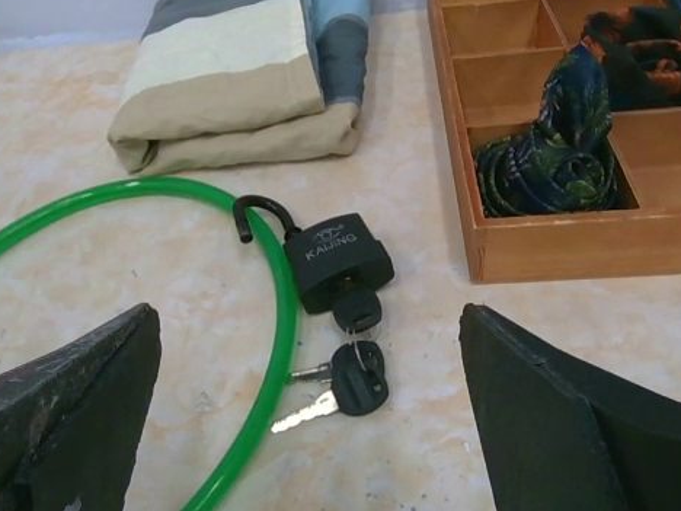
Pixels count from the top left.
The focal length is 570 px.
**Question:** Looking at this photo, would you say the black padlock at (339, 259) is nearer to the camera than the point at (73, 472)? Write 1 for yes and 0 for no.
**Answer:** 0

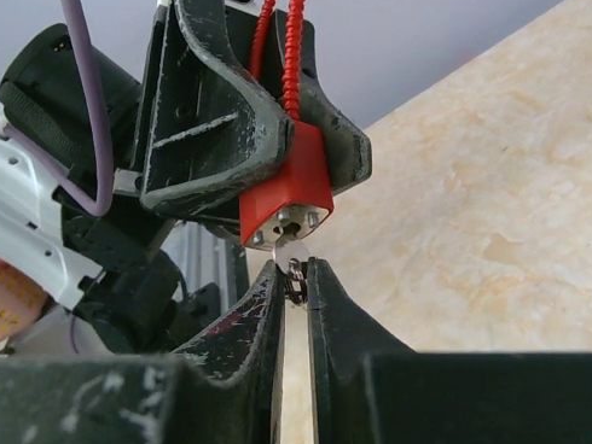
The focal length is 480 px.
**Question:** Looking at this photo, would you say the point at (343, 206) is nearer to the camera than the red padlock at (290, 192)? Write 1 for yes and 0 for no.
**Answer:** 0

